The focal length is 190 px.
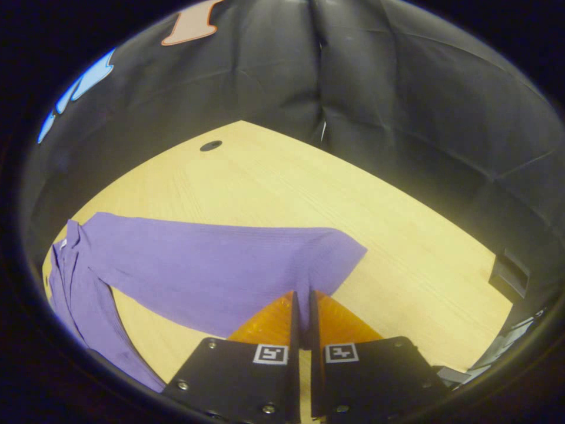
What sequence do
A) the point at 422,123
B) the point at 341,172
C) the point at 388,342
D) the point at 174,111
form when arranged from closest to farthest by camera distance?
the point at 388,342 → the point at 341,172 → the point at 422,123 → the point at 174,111

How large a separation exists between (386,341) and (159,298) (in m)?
0.203

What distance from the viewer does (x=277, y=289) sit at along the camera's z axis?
15.0 cm

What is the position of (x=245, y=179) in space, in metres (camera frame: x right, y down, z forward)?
(-0.056, -0.054, 0.276)

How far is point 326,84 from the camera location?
43.7 centimetres

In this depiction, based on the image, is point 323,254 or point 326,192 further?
point 326,192

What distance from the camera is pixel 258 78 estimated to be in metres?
0.414

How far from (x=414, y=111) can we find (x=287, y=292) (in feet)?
1.633

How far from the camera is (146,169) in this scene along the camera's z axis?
0.376 metres

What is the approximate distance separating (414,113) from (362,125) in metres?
0.167

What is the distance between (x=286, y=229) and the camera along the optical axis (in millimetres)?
194

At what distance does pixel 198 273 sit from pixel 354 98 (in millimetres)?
570

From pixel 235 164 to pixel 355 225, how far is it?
23.3 cm

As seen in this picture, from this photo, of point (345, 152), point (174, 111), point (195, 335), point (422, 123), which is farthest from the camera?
point (345, 152)

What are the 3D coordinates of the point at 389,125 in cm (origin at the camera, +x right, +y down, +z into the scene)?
(27.3, -26.3, 38.8)

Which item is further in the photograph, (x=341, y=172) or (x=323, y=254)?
(x=341, y=172)

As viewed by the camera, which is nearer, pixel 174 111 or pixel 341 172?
pixel 341 172

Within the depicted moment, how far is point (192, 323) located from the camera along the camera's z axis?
12.9 cm

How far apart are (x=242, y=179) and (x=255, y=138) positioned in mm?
175

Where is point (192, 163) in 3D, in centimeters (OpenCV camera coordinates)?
(-18.9, -11.3, 34.7)

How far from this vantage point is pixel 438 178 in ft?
1.149

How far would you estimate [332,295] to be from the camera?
0.144 meters

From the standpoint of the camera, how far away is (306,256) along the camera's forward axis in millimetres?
166
